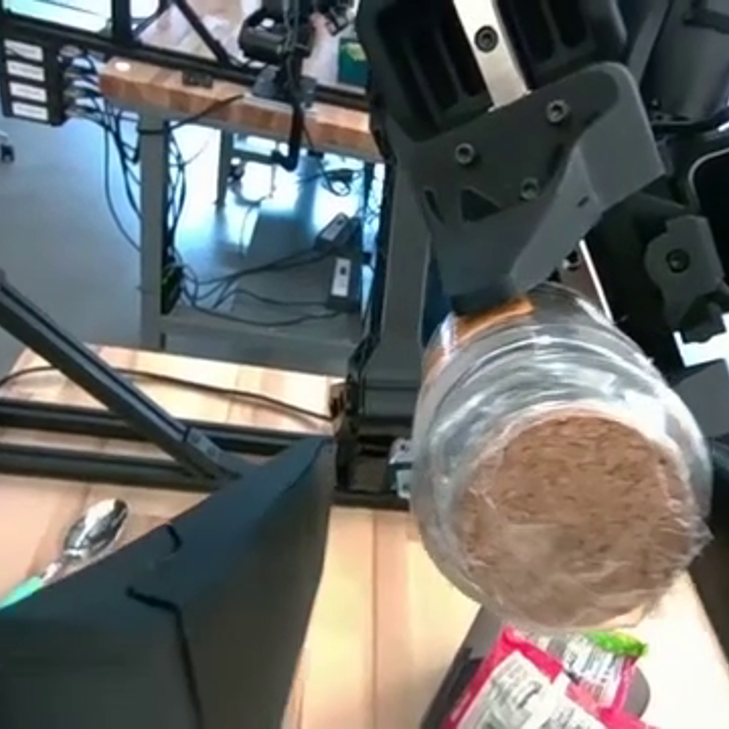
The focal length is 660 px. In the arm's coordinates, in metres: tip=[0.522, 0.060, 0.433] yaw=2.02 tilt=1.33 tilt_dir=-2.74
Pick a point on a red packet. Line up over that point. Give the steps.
Red packet: at (535, 679)
Where the gripper would land: (512, 470)
Error right in the image ≈ 0.111 m
Error up in the image ≈ 0.148 m (measured in the arm's xy plane; from this camera angle, the point appears below the landing spot)
Image right, in the arm's axes = (cos(yaw), sin(yaw)) = (cos(2.02), sin(2.02)) = (-0.434, 0.901)
Image up, in the arm's axes = (-sin(yaw), cos(yaw)) = (-0.901, -0.434)
Move = error right * image right + error up * image up = 0.111 * (-0.434, 0.901) + 0.148 * (-0.901, -0.434) = (-0.182, 0.036) m
New position = tip + move = (0.522, 0.060) + (-0.182, 0.036) = (0.340, 0.096) m
Length of the move = sqrt((-0.182)^2 + 0.036^2) = 0.186 m
Lined up to begin with (within 0.02 m)? 0.186 >= 0.02, so no
